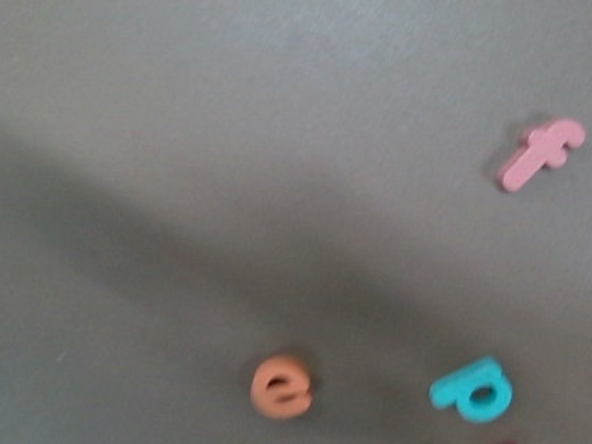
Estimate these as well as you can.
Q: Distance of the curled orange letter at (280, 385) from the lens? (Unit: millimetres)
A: ~234 mm
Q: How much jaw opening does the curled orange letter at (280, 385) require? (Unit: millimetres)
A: ~25 mm
